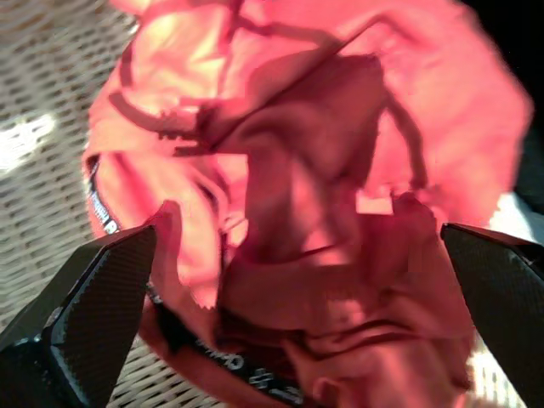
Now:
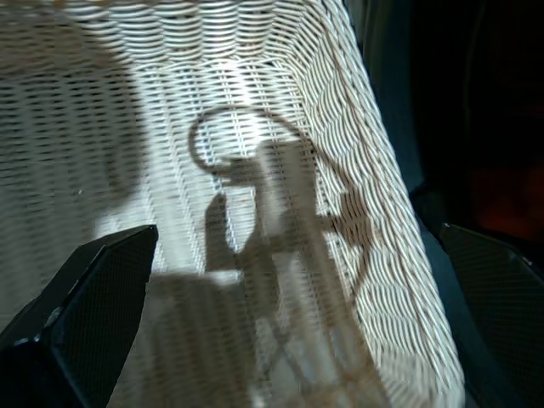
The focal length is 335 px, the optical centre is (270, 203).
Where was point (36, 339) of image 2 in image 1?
on the gripper
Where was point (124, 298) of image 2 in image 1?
on the gripper
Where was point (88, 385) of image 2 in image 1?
on the gripper
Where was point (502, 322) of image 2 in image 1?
on the gripper
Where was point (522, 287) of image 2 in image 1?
on the gripper
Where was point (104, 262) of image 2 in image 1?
on the gripper
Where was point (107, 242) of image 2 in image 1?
on the gripper
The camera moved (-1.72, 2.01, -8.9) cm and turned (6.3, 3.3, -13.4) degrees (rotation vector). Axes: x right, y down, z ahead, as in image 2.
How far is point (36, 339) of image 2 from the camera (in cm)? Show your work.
Same point in image 1: it moves with the camera, so can't triangulate
Depth ~ 5.6 cm
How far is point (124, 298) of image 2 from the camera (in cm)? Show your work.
Same point in image 1: it moves with the camera, so can't triangulate
Depth ~ 8.4 cm
